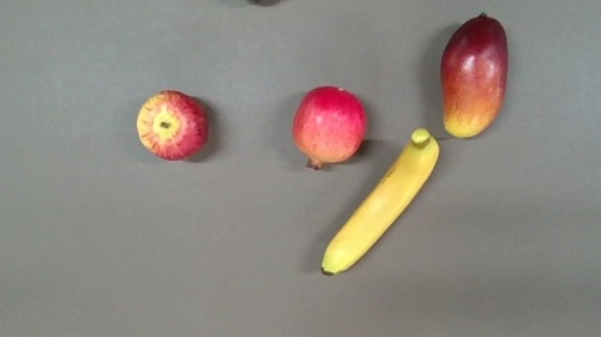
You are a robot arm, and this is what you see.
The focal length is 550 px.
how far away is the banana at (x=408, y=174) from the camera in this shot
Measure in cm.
56.9 cm
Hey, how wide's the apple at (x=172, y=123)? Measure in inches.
2.8 in
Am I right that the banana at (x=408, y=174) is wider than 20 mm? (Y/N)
Y
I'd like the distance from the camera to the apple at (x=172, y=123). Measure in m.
0.560 m
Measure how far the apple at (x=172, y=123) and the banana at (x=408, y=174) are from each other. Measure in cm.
24.8 cm
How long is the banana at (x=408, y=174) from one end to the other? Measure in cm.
18.3 cm
